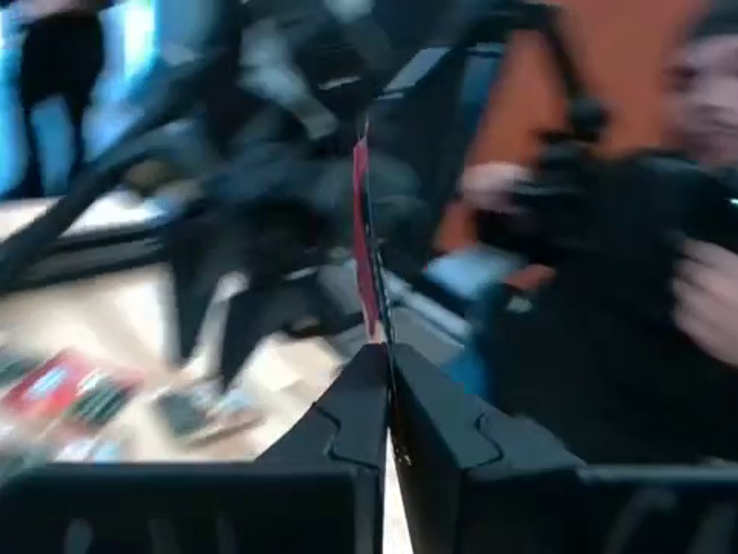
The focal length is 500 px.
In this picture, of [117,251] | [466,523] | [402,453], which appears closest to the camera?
[466,523]

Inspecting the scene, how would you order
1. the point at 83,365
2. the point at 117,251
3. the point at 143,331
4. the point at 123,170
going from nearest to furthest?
the point at 123,170 < the point at 83,365 < the point at 143,331 < the point at 117,251

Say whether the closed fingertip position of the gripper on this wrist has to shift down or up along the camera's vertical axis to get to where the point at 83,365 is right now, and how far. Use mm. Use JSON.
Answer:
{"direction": "down", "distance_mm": 53}

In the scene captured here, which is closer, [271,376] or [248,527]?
[248,527]

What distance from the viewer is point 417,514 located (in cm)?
8.0

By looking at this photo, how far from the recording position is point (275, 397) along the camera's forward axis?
43.6cm

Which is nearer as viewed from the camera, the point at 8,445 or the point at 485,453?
the point at 485,453

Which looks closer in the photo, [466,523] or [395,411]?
[466,523]

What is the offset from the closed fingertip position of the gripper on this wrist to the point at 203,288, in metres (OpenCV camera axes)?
(-0.095, -0.014, 0.158)

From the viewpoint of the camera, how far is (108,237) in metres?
0.536

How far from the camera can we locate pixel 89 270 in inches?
19.78

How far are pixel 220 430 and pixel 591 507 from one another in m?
0.385

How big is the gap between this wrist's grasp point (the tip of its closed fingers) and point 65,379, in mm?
371

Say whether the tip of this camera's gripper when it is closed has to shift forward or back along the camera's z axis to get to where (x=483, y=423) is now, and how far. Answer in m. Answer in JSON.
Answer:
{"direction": "back", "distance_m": 0.040}

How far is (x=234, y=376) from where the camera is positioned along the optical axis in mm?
294

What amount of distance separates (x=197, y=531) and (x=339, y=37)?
337mm

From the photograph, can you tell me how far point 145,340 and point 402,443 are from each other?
419 mm

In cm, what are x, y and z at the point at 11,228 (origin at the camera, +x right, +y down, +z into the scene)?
(-37.4, -5.1, 49.9)

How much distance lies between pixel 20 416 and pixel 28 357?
6.5cm

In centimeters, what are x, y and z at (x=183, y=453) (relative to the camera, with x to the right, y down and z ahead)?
(-13.7, 13.0, 35.8)

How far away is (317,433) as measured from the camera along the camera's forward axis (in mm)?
66

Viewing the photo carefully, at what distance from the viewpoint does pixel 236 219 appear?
271 millimetres

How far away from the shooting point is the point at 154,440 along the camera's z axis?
0.358 m

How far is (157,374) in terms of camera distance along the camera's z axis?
417 mm

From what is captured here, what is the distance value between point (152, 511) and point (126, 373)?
16.62 inches

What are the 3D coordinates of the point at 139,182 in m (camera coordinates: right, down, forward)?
(-0.125, -0.051, 0.264)
